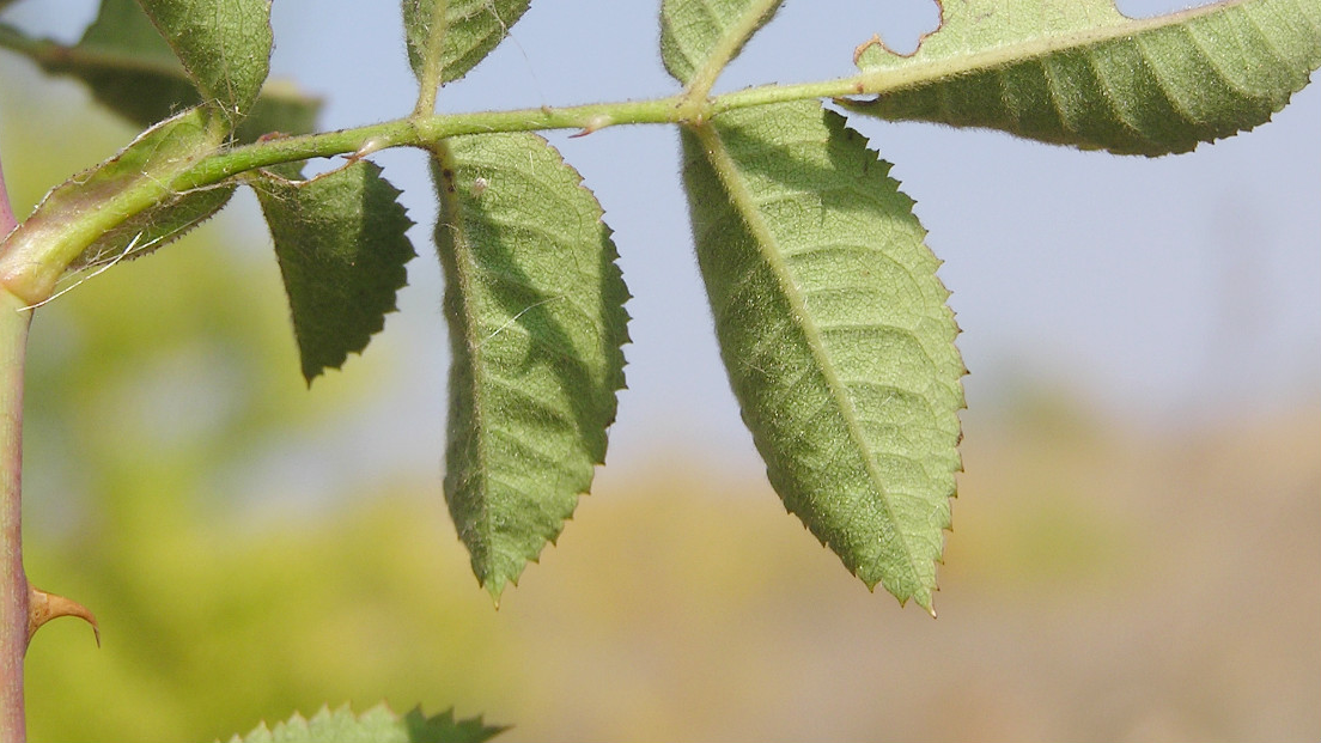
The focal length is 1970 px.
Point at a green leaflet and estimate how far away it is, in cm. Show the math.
Location: (833, 330)
Opposite edges: (762, 107), (921, 602)
Span in the image = sqrt((921 - 762)^2 + (602 - 107)^2) = 520 px
Real span: about 2.7 cm
Depth = focal length * real span / span in the image = 1970 * 2.7 / 520 = 10.2 cm
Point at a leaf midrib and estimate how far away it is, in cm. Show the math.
Location: (802, 322)
Opposite edges: (708, 122), (920, 573)
Span in the image = sqrt((920 - 708)^2 + (573 - 122)^2) = 498 px
Real span: about 2.6 cm
Depth = focal length * real span / span in the image = 1970 * 2.6 / 498 = 10.3 cm
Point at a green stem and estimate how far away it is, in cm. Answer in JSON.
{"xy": [221, 166], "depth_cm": 9.6}
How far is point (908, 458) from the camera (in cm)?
10.0
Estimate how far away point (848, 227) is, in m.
0.102
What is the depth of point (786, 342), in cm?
10.1
